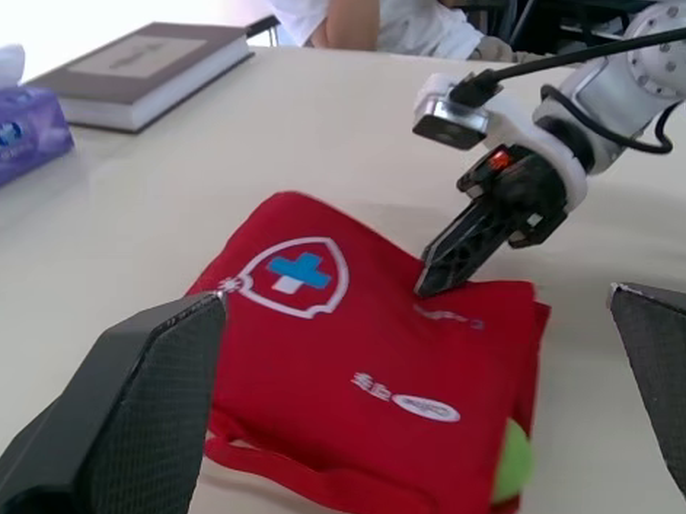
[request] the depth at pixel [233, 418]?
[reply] Close to 25.1 centimeters.
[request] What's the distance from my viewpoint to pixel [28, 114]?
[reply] It's 54.9 centimeters away.
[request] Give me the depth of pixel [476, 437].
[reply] Pixel [476, 437] sits about 24.8 centimeters away.
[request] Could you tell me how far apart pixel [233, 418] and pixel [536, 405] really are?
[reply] Roughly 15.9 centimeters.
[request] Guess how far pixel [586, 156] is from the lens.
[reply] 32.7 centimeters from the camera.
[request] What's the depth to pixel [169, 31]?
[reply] Roughly 76.9 centimeters.
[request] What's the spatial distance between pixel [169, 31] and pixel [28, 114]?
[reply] They're about 28.4 centimeters apart.
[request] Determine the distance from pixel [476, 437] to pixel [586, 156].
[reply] Straight line: 18.0 centimeters.
